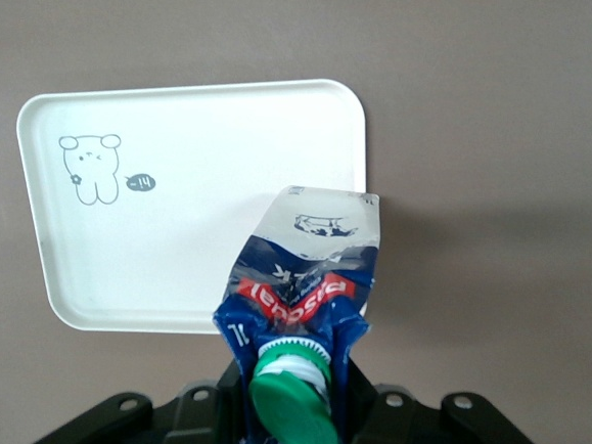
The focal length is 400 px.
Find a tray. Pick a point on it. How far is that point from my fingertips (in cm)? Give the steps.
Where the fingertips would meet: at (297, 366), depth ≈ 16.4 cm
Tray: at (151, 182), depth ≈ 36.7 cm
Forward = object depth − fingertip depth = 36.7 − 16.4 = 20.3 cm
Right of the fingertips ≈ -14.9 cm
Down from the fingertips ≈ -9.7 cm
Total distance = √(forward² + right² + down²) = √(20.3² + (-14.9)² + (-9.7)²) = 27.0 cm
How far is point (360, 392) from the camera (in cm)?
11.8
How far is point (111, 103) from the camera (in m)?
0.356
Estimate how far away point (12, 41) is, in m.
0.354
